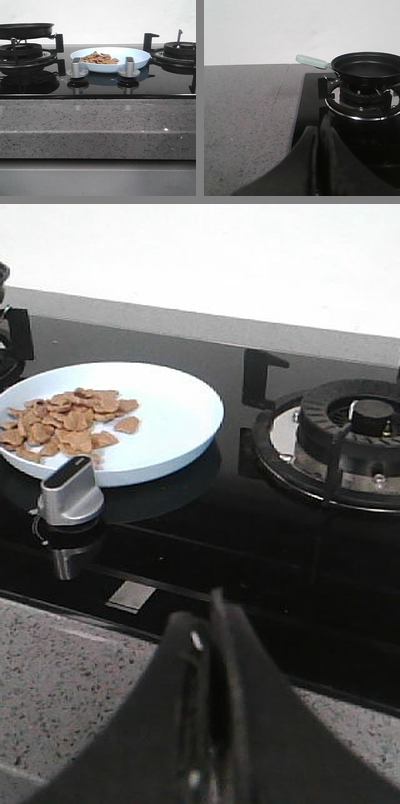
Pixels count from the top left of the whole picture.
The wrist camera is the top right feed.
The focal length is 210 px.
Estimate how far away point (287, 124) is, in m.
0.412
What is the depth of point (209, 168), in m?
0.319
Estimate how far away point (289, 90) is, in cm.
54.4
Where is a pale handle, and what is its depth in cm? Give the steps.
Pixel: (311, 61)
Endpoints: (295, 57), (327, 66)
Size in pixels = sqrt((327 - 295)**2 + (66 - 57)**2) = 33 px
Real size ~ 6.3 cm
Distance = focal length * real size / size in pixels = 210 * 6.3 / 33 = 40.1 cm
